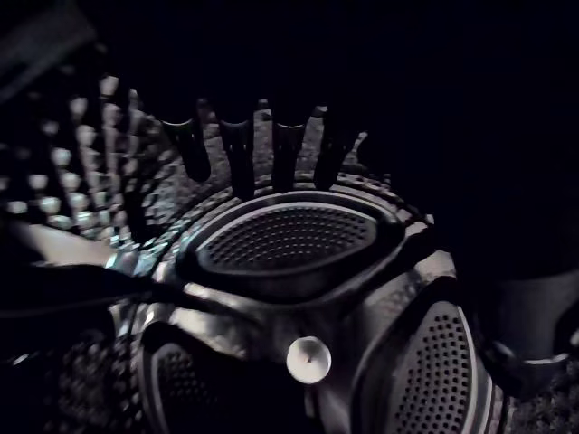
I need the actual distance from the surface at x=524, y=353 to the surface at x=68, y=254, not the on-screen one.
About 14.4 cm
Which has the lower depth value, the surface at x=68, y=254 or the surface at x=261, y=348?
The surface at x=68, y=254
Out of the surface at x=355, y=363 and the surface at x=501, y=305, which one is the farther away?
The surface at x=355, y=363
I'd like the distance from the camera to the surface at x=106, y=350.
About 11.3 cm
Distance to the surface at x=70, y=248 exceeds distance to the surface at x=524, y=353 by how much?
About 2.6 cm
